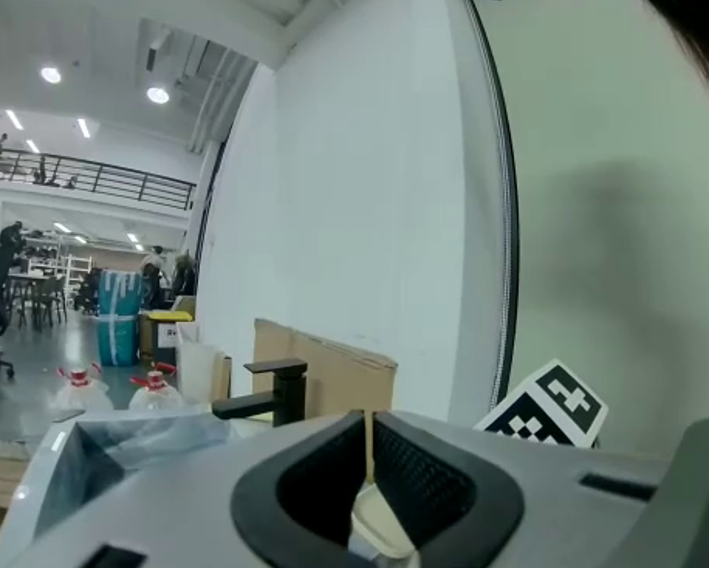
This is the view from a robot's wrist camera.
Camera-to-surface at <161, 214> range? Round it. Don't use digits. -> Five hundred twenty-one centimetres.
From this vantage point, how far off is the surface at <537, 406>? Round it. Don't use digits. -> Twelve centimetres.
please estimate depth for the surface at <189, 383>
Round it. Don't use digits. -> One hundred ten centimetres.
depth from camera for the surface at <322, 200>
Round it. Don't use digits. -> Sixty centimetres.
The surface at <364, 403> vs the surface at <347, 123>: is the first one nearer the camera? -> Yes.
